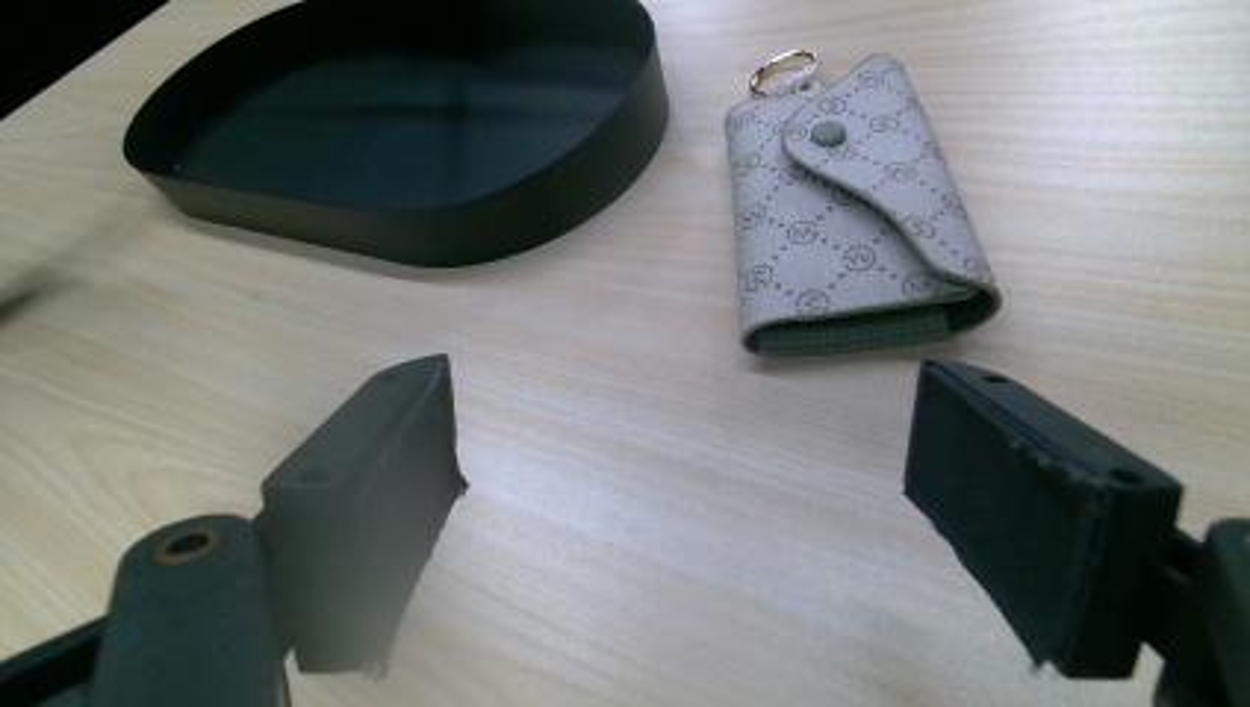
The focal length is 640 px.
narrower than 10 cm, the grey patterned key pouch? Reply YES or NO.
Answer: YES
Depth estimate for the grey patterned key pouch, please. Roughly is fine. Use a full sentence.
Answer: From the viewpoint of this photo, the grey patterned key pouch is 17 cm away.
